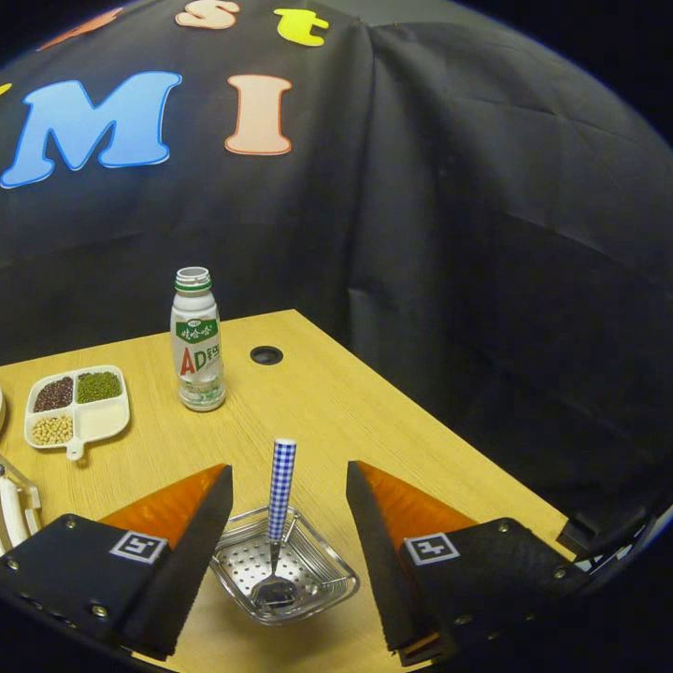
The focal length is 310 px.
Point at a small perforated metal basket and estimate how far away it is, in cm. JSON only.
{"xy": [327, 570], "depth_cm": 18.5}
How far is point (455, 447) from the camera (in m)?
0.339
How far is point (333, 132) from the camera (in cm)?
62.8
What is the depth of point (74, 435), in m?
0.272
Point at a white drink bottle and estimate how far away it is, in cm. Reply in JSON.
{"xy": [196, 341], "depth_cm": 31.0}
